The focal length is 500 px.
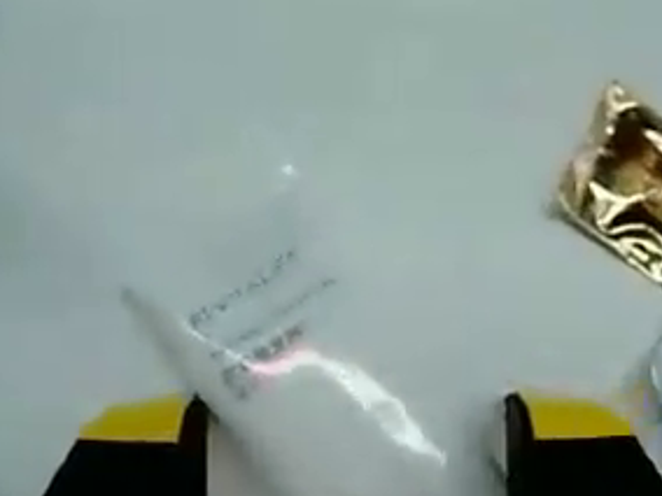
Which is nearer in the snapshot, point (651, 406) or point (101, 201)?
point (651, 406)

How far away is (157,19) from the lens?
171mm

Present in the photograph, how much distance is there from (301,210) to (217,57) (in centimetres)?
6.8

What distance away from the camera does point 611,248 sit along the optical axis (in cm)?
13.7

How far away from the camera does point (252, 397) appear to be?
12.9cm

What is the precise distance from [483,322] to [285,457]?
0.214ft

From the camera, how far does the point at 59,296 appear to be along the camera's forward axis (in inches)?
5.46

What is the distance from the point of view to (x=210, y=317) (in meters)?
0.136

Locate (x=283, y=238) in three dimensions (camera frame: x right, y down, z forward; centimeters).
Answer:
(-1.4, -0.3, 14.2)

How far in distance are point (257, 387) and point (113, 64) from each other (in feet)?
0.422

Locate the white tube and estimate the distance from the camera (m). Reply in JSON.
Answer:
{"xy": [329, 420], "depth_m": 0.126}

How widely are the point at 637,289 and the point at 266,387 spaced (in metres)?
0.114

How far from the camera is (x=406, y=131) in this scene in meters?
0.152

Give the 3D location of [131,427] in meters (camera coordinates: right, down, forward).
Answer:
(-0.042, 0.039, 0.095)

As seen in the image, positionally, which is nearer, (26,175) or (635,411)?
(635,411)

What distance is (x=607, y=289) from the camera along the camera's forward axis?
13.4 centimetres

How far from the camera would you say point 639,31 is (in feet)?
0.536

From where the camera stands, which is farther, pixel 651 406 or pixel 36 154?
pixel 36 154
